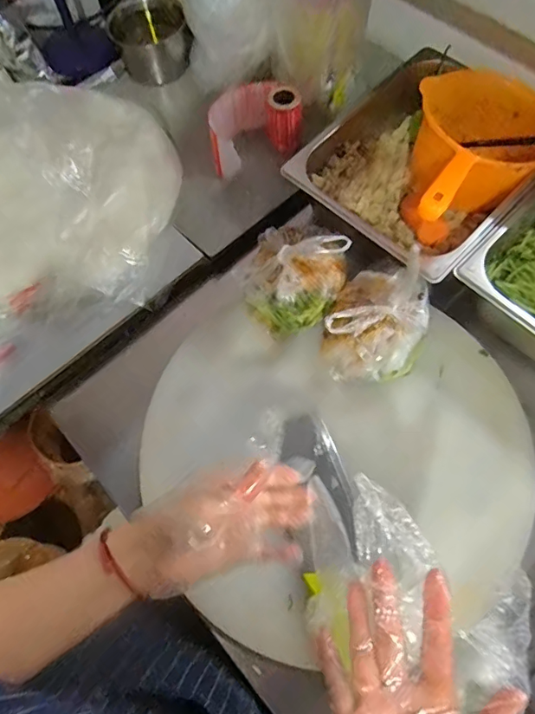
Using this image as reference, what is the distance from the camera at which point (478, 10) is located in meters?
0.657

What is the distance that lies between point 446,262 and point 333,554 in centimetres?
39.3

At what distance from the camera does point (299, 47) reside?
26.81 inches

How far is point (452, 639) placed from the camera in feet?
1.049

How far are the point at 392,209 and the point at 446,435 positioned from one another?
32.1 centimetres

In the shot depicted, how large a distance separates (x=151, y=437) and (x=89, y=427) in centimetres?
13.7

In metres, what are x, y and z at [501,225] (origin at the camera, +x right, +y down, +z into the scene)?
(0.291, -0.163, 0.603)

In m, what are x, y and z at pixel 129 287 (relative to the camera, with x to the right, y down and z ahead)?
(-0.177, -0.089, 0.620)

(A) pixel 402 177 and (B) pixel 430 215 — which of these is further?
(A) pixel 402 177

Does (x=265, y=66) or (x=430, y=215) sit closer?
(x=430, y=215)

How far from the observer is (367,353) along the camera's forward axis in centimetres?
58.5

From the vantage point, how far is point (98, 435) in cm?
71.9

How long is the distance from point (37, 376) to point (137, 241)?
0.221 m

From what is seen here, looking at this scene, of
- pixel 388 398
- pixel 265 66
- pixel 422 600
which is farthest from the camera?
pixel 265 66

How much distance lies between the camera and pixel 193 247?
0.698 m

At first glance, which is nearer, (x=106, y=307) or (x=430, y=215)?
(x=430, y=215)

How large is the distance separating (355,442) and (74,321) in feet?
1.241

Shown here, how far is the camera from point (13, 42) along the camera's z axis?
31.12 inches

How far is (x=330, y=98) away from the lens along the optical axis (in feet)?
2.484

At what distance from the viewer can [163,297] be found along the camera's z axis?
2.196 feet

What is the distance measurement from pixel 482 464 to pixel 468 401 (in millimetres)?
80

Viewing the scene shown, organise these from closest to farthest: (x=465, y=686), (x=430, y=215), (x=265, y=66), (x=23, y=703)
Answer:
(x=23, y=703) → (x=465, y=686) → (x=430, y=215) → (x=265, y=66)

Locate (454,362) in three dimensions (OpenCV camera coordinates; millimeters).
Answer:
(241, 7, 626)
